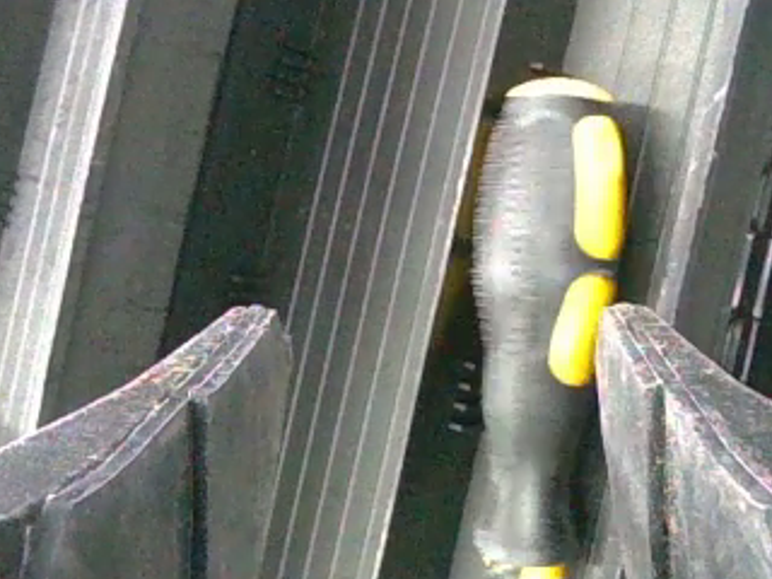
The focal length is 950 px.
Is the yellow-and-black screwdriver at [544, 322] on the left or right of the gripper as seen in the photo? Right.
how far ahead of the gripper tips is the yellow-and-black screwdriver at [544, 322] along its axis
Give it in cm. Approx. 2.2 centimetres.
